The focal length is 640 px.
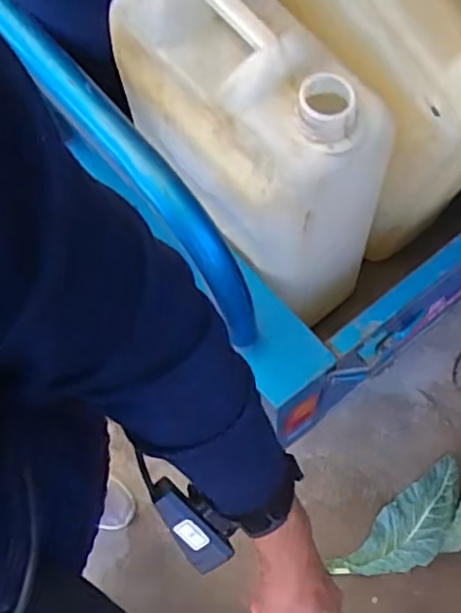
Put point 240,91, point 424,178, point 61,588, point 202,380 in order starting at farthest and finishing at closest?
point 424,178
point 240,91
point 61,588
point 202,380

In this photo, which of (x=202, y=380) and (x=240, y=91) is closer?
(x=202, y=380)

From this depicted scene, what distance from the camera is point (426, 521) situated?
117.0 cm

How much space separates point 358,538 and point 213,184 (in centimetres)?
75.7

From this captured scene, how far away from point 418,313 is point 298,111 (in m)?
0.290

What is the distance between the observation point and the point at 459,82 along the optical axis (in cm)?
72.4

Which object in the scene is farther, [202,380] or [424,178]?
[424,178]

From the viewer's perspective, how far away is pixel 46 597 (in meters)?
0.393

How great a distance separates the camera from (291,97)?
2.192 feet

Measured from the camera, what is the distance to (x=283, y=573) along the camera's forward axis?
437 millimetres

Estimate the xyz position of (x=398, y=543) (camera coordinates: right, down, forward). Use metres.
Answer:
(0.323, 0.459, 1.157)

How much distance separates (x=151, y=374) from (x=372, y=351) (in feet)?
1.637

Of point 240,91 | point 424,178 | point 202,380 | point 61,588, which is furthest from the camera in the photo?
point 424,178

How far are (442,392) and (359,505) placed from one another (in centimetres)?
31.6

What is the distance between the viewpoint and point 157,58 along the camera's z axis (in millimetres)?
744

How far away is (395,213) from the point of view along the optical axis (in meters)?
0.927

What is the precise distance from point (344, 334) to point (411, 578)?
0.645m

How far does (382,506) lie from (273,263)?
25.10 inches

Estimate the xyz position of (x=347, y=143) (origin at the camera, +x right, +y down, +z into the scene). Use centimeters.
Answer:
(12.0, -15.8, 67.2)

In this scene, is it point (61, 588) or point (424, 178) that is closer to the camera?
point (61, 588)

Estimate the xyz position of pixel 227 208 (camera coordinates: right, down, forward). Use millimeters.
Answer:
(0, -107, 785)

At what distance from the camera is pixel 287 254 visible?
30.86 inches

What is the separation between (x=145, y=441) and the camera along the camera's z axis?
1.243 feet
